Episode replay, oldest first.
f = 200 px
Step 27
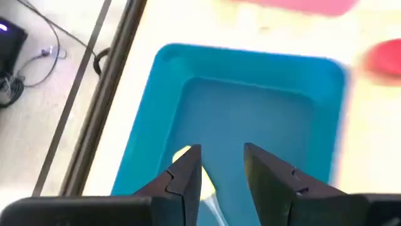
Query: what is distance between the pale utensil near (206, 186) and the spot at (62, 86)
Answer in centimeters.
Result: 171.2 cm.
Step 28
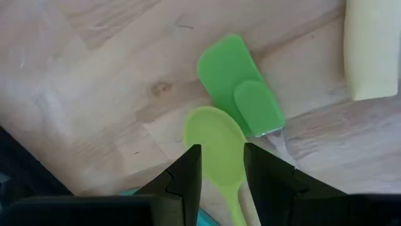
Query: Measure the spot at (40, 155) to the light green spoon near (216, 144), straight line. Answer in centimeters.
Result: 20.1 cm.
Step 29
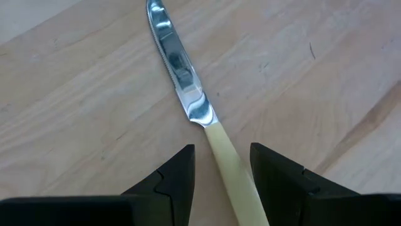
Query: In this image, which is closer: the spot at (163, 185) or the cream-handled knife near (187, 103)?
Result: The spot at (163, 185).
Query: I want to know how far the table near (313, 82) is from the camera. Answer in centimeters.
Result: 14.2 cm.
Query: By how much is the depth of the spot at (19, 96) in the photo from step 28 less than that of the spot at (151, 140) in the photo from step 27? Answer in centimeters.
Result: 6.0 cm.
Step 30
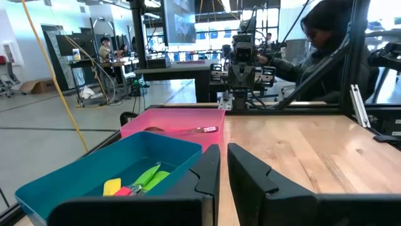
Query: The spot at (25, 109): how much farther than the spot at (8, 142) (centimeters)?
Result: 152.8 cm.
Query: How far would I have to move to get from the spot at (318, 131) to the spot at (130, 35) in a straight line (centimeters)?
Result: 536.7 cm.
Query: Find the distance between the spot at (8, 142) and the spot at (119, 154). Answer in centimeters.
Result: 334.5 cm.
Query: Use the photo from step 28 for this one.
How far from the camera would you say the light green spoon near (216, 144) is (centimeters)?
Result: 14.4 cm.
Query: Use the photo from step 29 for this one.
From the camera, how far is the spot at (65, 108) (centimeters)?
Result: 13.2 cm.
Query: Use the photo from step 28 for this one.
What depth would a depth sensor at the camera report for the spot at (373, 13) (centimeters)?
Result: 8.8 cm.
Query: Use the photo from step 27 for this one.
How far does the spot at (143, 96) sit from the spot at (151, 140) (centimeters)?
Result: 5.6 cm.
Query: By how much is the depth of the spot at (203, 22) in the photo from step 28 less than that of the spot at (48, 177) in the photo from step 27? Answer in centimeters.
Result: 124.9 cm.
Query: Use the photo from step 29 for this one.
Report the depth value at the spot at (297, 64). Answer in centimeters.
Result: 14.5 cm.
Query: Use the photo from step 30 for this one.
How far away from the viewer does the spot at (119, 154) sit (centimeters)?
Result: 43.6 cm.
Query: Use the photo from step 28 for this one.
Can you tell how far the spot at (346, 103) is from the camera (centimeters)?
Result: 11.7 cm.
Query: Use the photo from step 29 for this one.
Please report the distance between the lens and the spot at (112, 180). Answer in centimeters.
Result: 12.3 cm.
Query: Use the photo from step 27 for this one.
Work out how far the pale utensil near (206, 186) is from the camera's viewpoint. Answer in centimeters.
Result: 23.2 cm.
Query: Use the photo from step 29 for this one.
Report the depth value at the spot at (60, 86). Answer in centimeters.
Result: 13.5 cm.
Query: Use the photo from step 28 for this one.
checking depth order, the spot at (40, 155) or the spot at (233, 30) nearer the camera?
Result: The spot at (233, 30).
